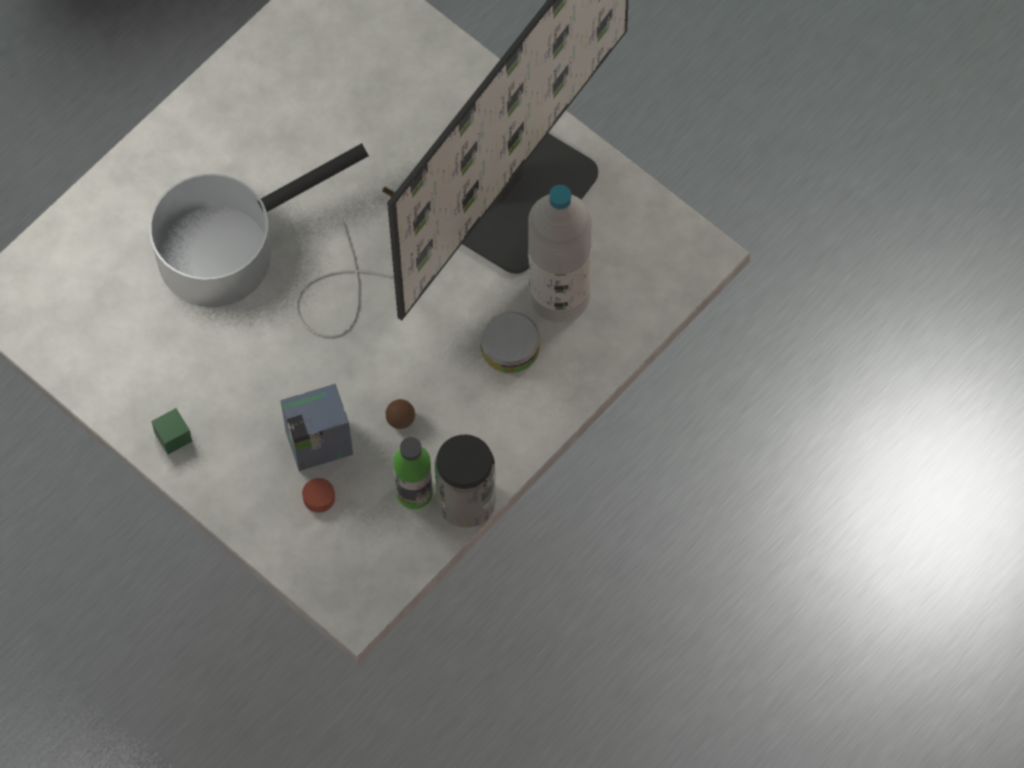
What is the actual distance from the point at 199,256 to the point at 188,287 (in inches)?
3.65

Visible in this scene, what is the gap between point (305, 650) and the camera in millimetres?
5845

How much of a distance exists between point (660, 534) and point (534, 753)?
44.1cm

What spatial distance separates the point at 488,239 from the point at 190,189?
17.19 inches

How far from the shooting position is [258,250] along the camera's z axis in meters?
5.012

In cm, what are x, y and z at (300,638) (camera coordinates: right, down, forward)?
(-35.1, 42.3, 585.4)

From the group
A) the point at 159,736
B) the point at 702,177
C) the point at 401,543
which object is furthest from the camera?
the point at 702,177

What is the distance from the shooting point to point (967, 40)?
248.83 inches

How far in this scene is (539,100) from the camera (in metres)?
4.986

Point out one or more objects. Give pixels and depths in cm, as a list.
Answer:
- bottle (559, 255): 487.1 cm
- block (171, 431): 495.5 cm

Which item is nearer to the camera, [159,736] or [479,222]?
[479,222]

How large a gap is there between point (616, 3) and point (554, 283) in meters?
0.428

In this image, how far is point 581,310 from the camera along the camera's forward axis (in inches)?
199.19

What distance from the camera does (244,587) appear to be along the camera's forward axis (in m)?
5.893

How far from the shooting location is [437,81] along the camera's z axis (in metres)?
5.233

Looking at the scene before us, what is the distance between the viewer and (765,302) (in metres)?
6.106

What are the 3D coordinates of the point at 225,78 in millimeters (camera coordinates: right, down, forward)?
(-426, -454, 5239)

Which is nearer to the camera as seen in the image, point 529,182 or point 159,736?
point 529,182
